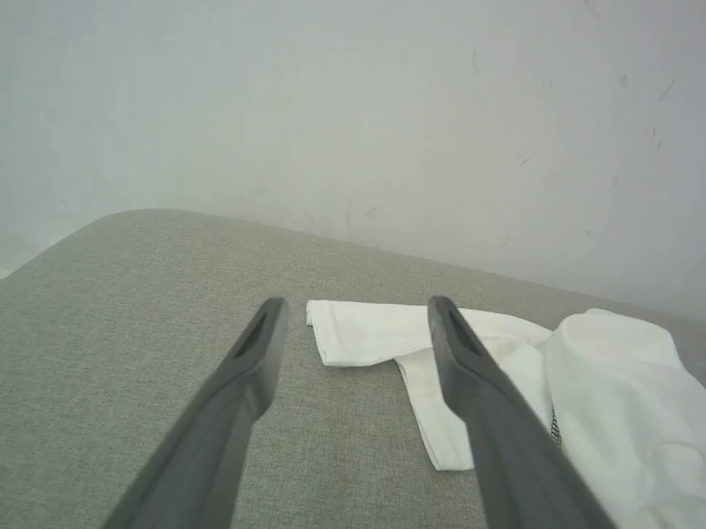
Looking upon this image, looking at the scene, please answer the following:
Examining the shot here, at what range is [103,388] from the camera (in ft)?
0.74

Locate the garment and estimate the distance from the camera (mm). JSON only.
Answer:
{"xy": [623, 412], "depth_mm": 183}

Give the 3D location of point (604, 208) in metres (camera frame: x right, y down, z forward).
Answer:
(0.402, -0.090, 0.556)

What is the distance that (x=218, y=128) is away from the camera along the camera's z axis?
52.5 cm

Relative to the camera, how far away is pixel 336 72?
47.5 cm

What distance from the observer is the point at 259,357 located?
3.20 inches

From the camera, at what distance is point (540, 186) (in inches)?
21.38

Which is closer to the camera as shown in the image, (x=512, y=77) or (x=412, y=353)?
(x=412, y=353)

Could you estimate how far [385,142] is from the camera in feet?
1.71

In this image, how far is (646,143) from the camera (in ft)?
1.62

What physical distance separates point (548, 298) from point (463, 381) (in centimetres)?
38.0

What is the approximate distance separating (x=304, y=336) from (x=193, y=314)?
9.0 cm

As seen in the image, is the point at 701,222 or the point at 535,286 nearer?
the point at 535,286

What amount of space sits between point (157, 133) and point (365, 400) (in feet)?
1.65

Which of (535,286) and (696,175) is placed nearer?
(535,286)

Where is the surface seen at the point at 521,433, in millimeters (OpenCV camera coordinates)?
(29, 30, 62)

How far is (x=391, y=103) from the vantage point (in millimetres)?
491

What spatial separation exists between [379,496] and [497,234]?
491 millimetres
